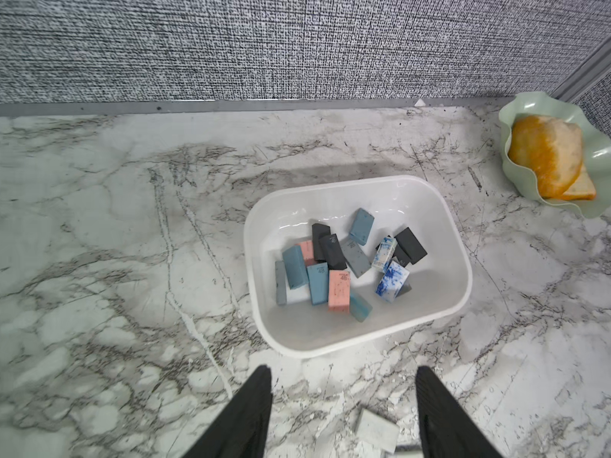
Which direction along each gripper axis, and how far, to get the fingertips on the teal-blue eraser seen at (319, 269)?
Left 2.2 centimetres, down 8.1 centimetres, forward 18.5 centimetres
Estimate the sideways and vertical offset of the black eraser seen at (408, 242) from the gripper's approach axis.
Right 9.4 centimetres, down 7.9 centimetres
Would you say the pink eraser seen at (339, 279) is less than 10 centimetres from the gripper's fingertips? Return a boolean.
False
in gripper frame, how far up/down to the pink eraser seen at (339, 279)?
Down 8.7 centimetres
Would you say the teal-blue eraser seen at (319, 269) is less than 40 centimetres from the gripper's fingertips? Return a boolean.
True
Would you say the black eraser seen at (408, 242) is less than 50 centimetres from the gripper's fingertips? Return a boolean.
True
